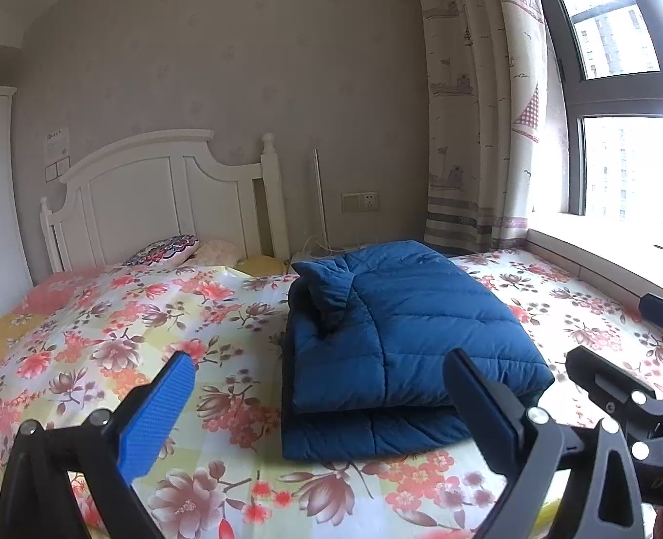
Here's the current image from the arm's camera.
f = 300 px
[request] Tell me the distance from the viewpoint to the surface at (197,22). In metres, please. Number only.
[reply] 1.035
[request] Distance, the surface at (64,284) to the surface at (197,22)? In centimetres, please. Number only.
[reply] 150.4
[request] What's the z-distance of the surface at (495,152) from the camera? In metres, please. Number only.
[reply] 0.759
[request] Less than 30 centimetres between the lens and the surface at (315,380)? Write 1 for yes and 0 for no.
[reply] 1
